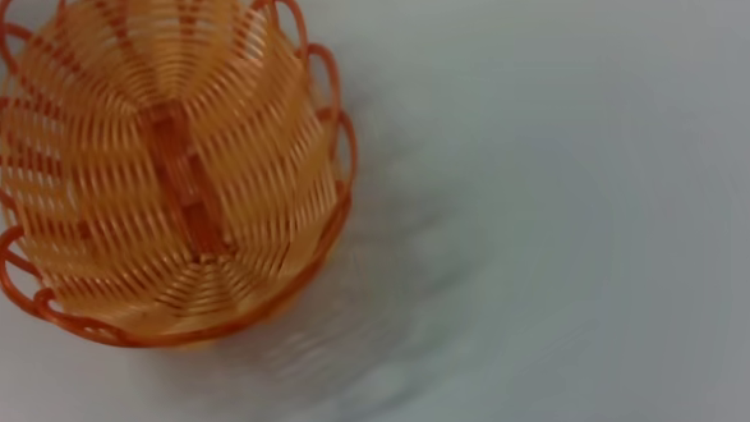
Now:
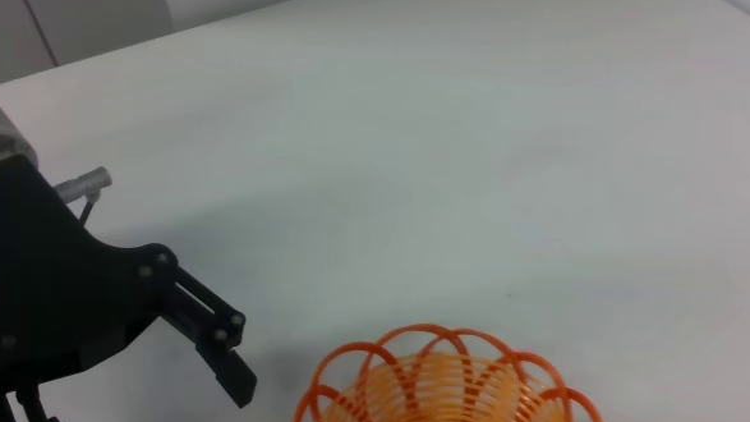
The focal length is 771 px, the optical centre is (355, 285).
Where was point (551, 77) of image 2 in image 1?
out of view
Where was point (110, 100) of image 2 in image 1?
out of view
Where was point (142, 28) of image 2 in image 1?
out of view
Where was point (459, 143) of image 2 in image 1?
out of view
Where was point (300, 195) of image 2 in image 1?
out of view
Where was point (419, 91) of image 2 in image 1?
out of view
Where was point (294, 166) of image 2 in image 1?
out of view
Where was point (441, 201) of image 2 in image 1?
out of view
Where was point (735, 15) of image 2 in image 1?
out of view
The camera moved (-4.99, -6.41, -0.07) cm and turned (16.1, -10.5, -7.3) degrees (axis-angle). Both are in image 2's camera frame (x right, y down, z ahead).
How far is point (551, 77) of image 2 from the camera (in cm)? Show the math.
Same point in image 1: out of view, so can't triangulate
Depth by eye ≈ 55.1 cm
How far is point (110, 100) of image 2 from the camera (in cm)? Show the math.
Same point in image 1: out of view, so can't triangulate
Depth by eye ≈ 63.8 cm
